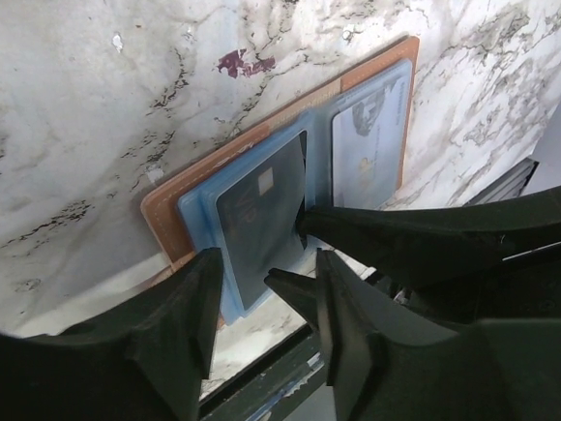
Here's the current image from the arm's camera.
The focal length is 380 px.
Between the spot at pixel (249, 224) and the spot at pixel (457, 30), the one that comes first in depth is the spot at pixel (249, 224).
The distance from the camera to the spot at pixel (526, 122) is 467 mm.
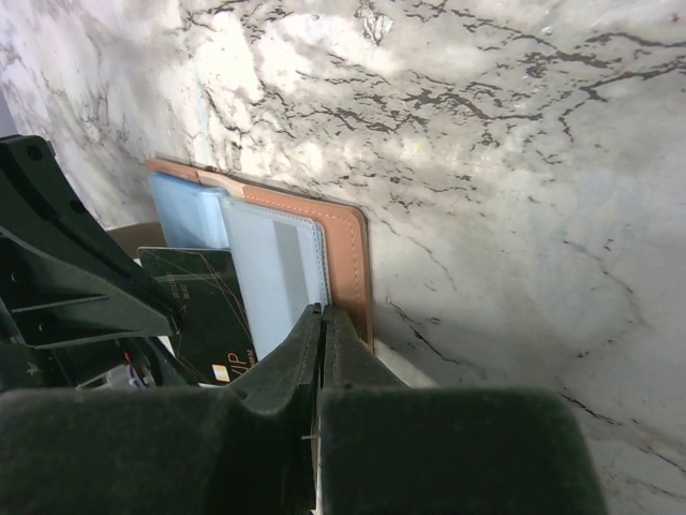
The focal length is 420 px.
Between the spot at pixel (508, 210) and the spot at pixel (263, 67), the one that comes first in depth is the spot at pixel (508, 210).
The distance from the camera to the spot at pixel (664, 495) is 93 mm.
